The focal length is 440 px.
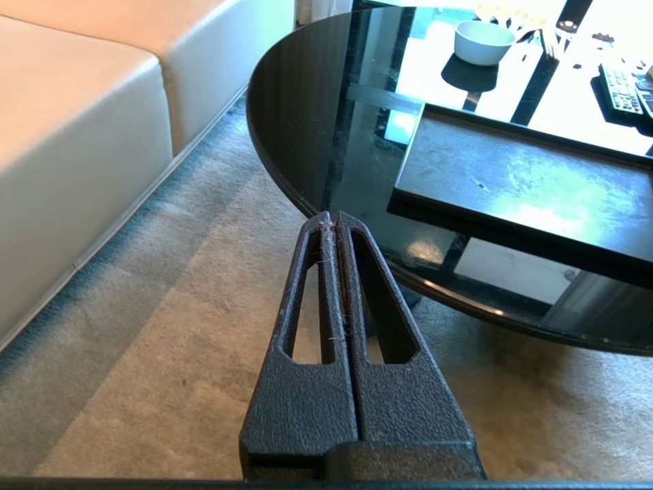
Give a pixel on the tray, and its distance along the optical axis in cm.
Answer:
(540, 184), 63.4 cm

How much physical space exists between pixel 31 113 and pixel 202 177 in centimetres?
62.6

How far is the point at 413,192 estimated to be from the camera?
0.569m

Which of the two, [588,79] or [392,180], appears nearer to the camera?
[392,180]

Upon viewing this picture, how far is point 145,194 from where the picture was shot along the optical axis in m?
1.014

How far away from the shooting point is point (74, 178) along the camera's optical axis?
72.7 centimetres

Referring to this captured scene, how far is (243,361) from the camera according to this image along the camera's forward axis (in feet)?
2.890

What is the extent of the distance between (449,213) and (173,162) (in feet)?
2.577

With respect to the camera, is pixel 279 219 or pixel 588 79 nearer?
pixel 588 79

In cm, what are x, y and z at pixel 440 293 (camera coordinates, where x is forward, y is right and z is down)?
(48.7, 12.1, 5.3)

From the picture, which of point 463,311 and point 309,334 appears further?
point 309,334

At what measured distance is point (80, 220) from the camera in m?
0.783

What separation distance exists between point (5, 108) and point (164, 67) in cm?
34.5

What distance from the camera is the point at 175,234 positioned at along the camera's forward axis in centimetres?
111.3

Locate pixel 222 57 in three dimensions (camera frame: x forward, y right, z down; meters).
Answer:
(1.142, -0.274, -0.486)

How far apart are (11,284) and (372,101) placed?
65.4cm

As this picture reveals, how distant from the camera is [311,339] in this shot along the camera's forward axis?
3.029 feet

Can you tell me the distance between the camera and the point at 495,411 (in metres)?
0.878
